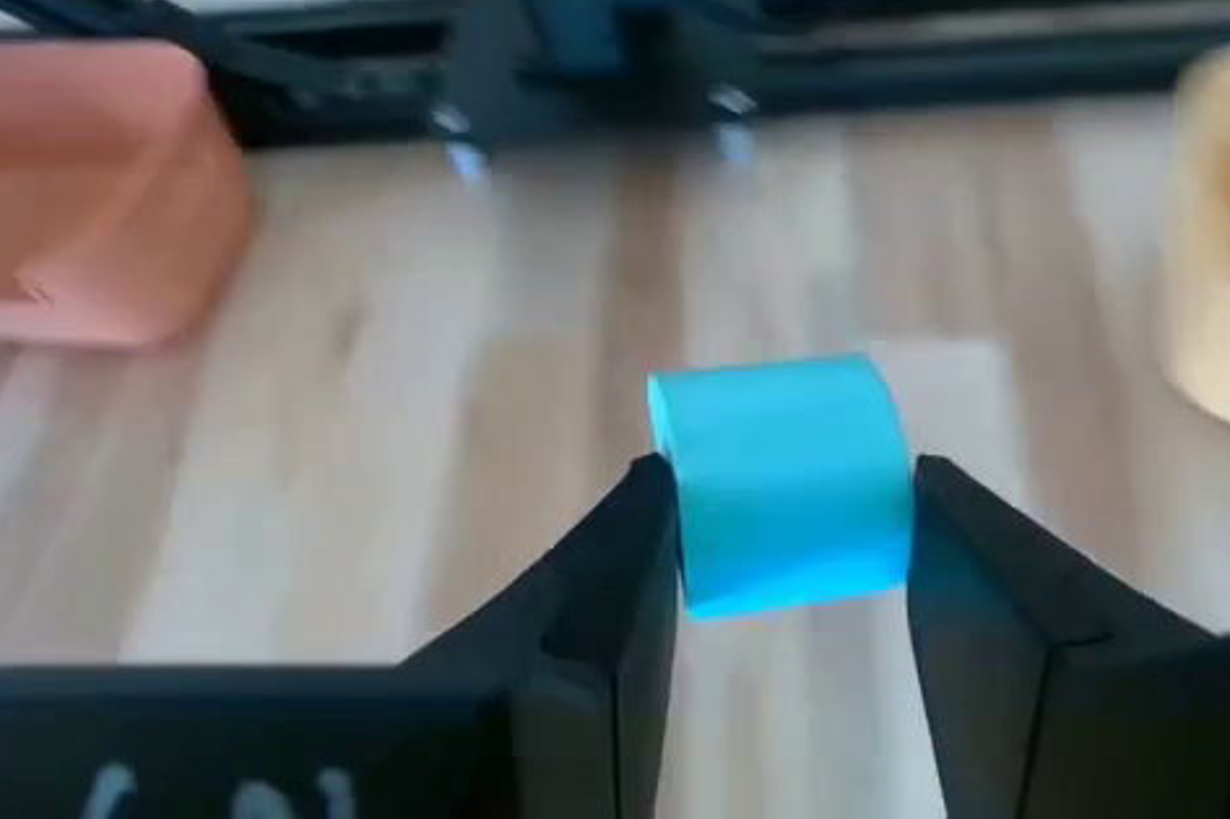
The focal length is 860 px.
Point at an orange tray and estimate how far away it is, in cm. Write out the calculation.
Position in the image: (27, 180)
Endpoints: (49, 42), (49, 344)
Size in pixels = 344 − 42 = 302 px
True size ≈ 11.1 cm
Depth = focal length × true size ÷ size in pixels = 860 × 11.1 ÷ 302 = 31.6 cm
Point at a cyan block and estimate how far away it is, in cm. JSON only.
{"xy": [786, 482], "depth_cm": 10.2}
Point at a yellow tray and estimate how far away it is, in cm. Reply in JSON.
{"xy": [1223, 274], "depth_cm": 22.3}
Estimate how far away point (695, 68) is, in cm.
30.4
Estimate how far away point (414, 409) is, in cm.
27.6
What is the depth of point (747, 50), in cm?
30.2
